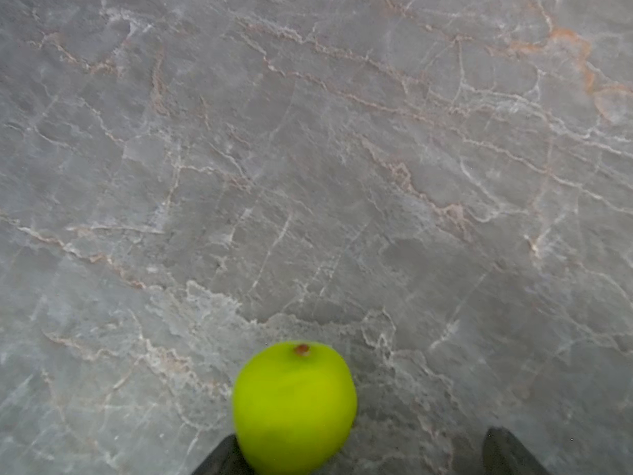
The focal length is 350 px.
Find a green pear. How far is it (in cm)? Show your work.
Pixel: (292, 391)
Endpoints: (249, 361), (333, 454)
Size in the image = sqrt((333 - 249)^2 + (454 - 361)^2) = 125 px
True size ≈ 2.9 cm
Depth = focal length * true size / size in the image = 350 * 2.9 / 125 = 8.1 cm
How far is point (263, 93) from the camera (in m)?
0.136
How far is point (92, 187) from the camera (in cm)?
12.9
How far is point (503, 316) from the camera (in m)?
0.108
